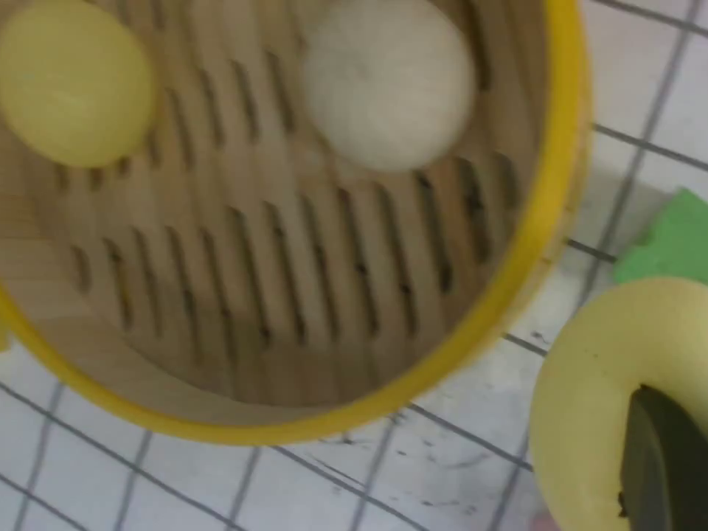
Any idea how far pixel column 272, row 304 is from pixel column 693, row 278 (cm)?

14.0cm

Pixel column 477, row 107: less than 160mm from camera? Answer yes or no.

No

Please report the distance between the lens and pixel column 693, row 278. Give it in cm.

18.7cm

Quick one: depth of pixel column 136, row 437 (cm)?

29.7cm

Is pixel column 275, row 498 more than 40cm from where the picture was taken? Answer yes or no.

No

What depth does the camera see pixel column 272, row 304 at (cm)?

24.3cm

